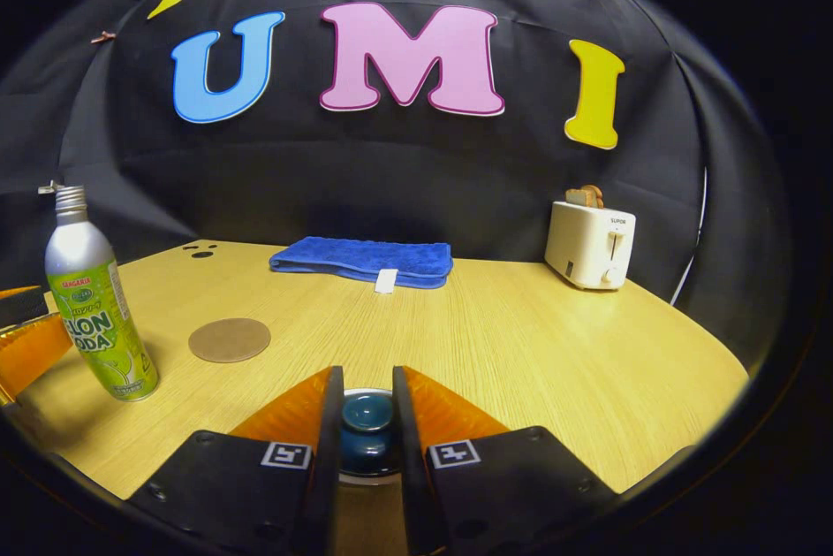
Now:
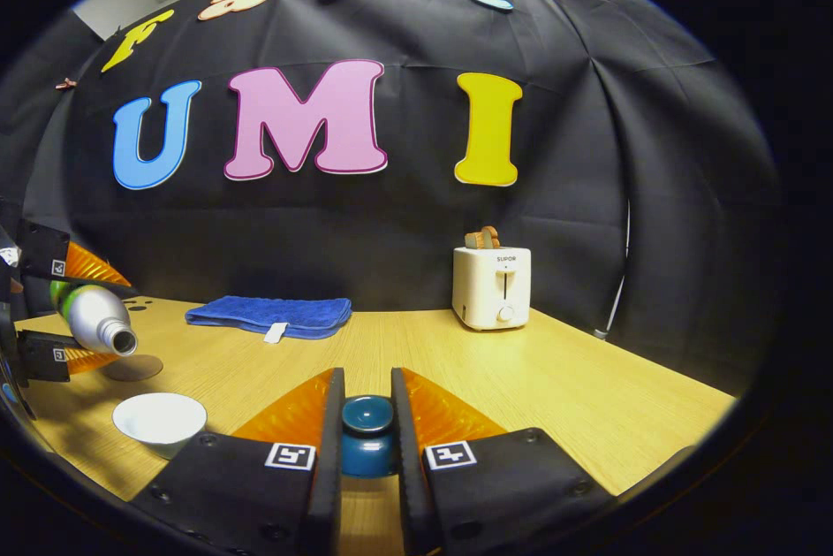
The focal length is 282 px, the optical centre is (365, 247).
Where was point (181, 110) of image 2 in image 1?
[261, 40]
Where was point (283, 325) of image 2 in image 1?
[393, 272]
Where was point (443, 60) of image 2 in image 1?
[552, 23]
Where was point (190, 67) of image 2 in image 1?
[264, 3]
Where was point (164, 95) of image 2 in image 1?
[237, 27]
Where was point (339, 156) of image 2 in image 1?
[454, 96]
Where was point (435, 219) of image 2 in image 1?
[539, 172]
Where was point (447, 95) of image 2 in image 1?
[558, 56]
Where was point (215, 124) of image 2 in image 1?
[304, 54]
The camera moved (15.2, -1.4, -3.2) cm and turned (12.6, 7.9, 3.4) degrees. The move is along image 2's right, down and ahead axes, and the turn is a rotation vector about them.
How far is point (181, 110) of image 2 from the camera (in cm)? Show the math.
Match in image 1: (261, 40)
Lens distortion: too large to triangulate
Estimated depth ≈ 54.7 cm
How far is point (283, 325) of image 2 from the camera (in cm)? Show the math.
Match in image 1: (393, 272)
Lens distortion: too large to triangulate
Estimated depth ≈ 54.3 cm
